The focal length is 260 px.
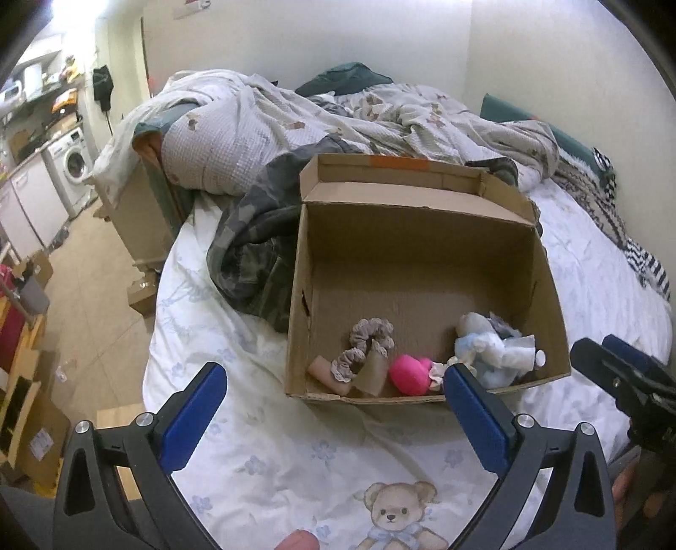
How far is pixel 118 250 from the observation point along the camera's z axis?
1.143m

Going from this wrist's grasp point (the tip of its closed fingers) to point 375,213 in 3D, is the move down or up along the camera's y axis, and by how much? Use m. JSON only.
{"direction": "up", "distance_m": 0.112}

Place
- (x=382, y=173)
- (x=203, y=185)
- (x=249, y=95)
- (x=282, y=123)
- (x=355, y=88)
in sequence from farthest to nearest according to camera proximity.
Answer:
(x=355, y=88)
(x=249, y=95)
(x=282, y=123)
(x=203, y=185)
(x=382, y=173)

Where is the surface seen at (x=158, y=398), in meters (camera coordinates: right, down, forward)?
(-0.212, 0.133, 0.239)

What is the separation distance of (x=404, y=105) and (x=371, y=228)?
0.541 meters

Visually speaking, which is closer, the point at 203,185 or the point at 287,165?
the point at 287,165

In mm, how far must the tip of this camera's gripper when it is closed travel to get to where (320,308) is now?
187

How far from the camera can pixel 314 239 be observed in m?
0.305

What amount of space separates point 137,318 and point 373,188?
1054 millimetres

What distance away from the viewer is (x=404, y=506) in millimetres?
181

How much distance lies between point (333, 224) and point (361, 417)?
0.206 meters

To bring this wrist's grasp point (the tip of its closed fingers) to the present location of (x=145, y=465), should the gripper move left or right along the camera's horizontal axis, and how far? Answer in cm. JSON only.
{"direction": "left", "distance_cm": 4.9}

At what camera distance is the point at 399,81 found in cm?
122.0

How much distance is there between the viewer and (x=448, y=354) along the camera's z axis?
0.287 m

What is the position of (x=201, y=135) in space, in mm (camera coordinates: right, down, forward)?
(-252, -287, 383)

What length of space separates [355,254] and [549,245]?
48.0 centimetres

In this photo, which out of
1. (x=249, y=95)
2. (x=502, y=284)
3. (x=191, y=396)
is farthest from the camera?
(x=249, y=95)

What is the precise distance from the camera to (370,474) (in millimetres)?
206

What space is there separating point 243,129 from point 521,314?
0.587 meters

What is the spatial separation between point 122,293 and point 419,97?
1602 millimetres

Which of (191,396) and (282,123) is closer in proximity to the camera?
(191,396)

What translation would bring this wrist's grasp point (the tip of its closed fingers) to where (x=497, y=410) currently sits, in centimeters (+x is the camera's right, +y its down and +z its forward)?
(5.5, 0.7, -6.1)

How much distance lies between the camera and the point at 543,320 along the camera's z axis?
234 mm

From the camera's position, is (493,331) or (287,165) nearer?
(493,331)

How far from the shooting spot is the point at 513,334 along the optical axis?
0.249 meters

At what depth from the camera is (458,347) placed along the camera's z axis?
0.859 ft

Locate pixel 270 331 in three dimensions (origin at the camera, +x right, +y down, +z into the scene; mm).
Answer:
(-81, 54, 313)
